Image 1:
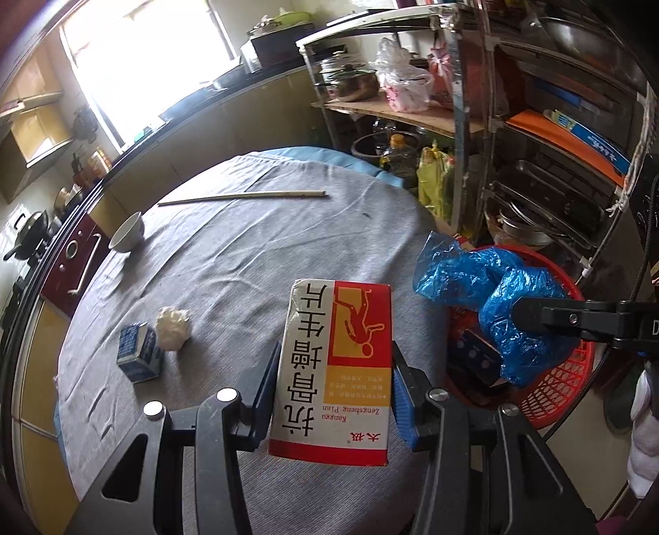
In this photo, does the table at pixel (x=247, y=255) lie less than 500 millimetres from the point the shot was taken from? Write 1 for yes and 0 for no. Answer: 1
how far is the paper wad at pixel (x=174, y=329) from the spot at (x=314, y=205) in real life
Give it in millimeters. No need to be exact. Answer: Around 252 millimetres, point to point.
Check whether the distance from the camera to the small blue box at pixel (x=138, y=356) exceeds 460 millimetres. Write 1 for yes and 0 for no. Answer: 0
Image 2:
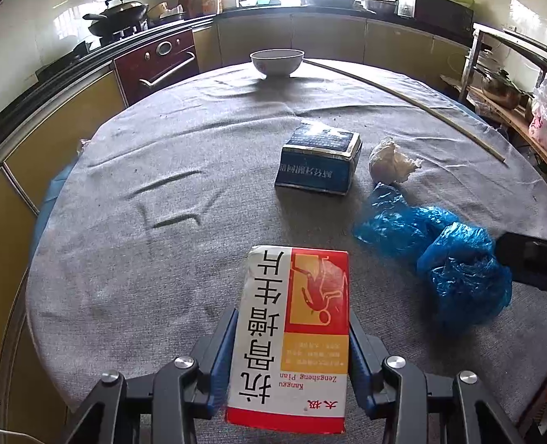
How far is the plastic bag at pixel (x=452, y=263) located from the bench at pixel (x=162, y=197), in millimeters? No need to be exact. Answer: I'd say 272 millimetres.
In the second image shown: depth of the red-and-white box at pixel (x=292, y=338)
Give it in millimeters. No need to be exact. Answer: Looks like 92 millimetres.
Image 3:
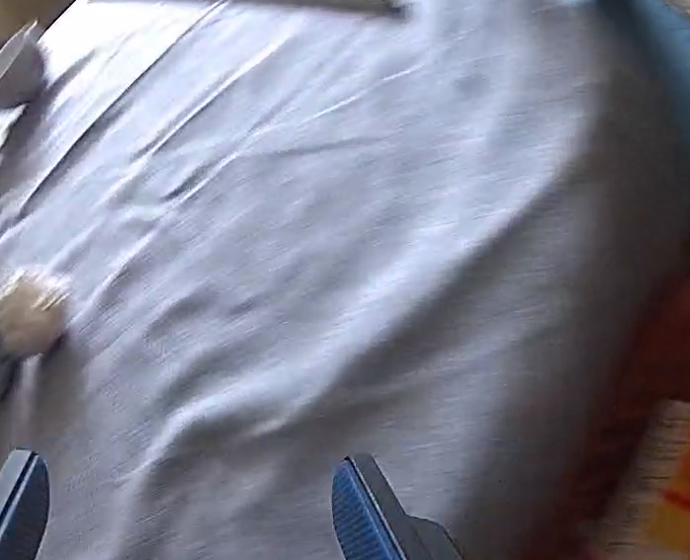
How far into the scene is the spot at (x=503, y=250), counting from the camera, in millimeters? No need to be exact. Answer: That's 201 millimetres.
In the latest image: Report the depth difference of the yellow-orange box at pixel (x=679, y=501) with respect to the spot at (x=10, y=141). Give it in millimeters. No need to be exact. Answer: That's about -374 millimetres.
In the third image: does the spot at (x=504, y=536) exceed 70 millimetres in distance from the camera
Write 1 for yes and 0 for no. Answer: 1
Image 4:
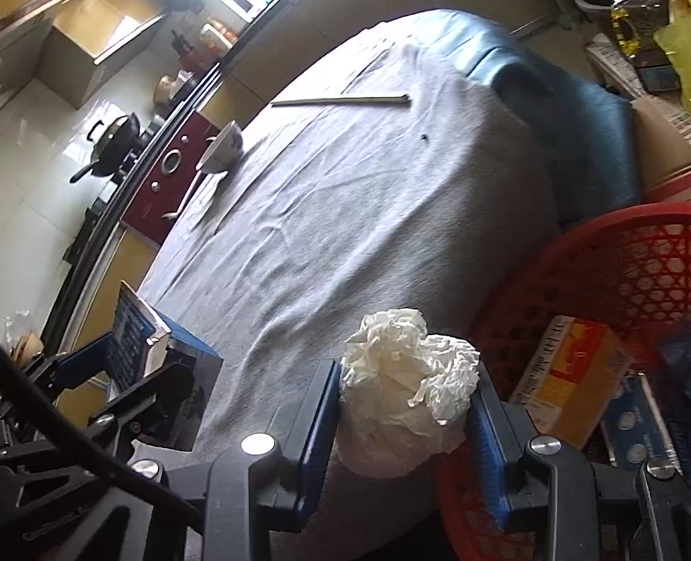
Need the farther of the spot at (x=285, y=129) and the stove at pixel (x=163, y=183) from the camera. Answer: The farther one is the stove at pixel (x=163, y=183).
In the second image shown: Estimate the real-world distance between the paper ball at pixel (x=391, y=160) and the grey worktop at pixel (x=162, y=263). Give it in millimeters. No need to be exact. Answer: Roughly 234 millimetres in a straight line.
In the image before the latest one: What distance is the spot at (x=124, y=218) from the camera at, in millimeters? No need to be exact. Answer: 361 millimetres from the camera.
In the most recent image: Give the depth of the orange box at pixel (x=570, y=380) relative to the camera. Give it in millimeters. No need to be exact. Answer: That's 198 millimetres.
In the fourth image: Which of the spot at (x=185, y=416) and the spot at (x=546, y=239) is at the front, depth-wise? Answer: The spot at (x=185, y=416) is closest.
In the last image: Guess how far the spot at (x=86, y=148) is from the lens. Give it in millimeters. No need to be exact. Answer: The depth is 1495 millimetres.
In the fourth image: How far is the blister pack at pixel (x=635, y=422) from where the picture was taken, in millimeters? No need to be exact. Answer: Roughly 182 millimetres.
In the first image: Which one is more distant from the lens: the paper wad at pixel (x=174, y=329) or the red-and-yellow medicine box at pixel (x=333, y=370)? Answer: I'd go with the paper wad.
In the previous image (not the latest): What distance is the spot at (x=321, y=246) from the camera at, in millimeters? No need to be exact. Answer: The depth is 259 millimetres.
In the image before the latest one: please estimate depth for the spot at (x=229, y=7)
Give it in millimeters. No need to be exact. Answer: About 420 millimetres.
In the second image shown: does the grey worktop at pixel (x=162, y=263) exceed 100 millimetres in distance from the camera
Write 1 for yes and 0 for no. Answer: 1
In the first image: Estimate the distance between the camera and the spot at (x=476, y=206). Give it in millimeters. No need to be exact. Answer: About 580 millimetres.
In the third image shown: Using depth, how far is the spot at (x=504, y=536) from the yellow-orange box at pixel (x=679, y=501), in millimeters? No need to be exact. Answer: Around 98 millimetres, point to point.
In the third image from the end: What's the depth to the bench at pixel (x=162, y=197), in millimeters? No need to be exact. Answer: That's 261 millimetres.
